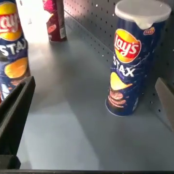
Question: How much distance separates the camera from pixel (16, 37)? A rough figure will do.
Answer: 23 cm

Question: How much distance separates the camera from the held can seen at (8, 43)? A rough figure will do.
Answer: 23 cm

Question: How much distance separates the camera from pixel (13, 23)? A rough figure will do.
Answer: 22 cm

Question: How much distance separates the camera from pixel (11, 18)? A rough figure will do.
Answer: 21 cm

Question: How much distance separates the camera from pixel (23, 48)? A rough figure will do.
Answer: 25 cm

